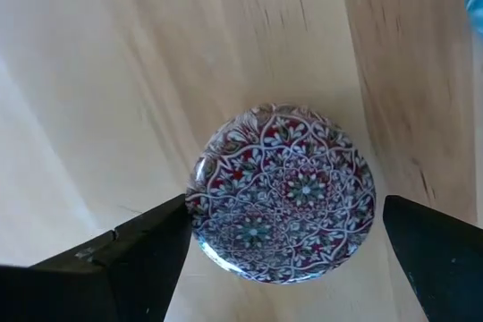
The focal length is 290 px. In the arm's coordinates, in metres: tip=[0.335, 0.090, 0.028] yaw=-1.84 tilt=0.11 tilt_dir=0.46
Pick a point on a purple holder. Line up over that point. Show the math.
Purple holder: pixel (282, 191)
Going straight down, the gripper lands at: (292, 214)
Error right in the image ≈ -0.004 m
Error up in the image ≈ 0.014 m
Image right, in the arm's axes = (cos(yaw), sin(yaw)) = (cos(-1.84), sin(-1.84)) = (-0.266, -0.964)
Image up, in the arm's axes = (-sin(yaw), cos(yaw)) = (0.964, -0.266)
Move = error right × image right + error up × image up = -0.004 × (-0.266, -0.964) + 0.014 × (0.964, -0.266) = (0.015, 0.000) m
Goal = tip + move = (0.335, 0.090) + (0.015, 0.000) = (0.350, 0.090) m
Distance to move = √(0.015² + 0.000²) = 0.015 m
Lined up to begin with (within 0.02 m)? 0.015 < 0.02, so yes
